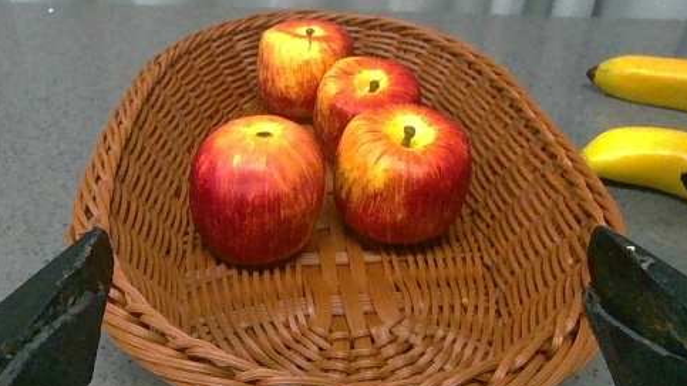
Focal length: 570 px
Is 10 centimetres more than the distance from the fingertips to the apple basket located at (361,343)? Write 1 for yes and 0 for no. 0
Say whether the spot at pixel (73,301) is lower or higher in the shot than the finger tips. lower
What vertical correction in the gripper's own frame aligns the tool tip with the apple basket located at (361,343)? down 13.9 centimetres
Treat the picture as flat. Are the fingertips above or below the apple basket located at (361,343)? above
